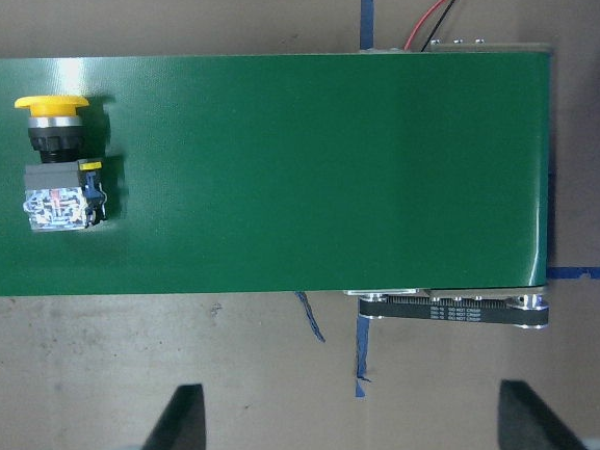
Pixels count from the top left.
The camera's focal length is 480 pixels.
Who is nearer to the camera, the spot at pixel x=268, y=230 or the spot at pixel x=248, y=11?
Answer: the spot at pixel x=268, y=230
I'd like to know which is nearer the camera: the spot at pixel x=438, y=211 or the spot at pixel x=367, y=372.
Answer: the spot at pixel x=438, y=211
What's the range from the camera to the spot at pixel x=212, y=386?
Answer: 39.4 cm
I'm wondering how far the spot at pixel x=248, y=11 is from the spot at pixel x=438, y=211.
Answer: 20.8 cm
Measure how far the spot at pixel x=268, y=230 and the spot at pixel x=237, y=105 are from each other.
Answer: 8.2 cm
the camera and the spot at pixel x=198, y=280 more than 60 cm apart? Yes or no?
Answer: no
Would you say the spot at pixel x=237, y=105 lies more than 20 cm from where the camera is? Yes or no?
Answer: yes
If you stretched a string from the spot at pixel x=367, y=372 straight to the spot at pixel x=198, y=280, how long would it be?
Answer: 16.6 cm
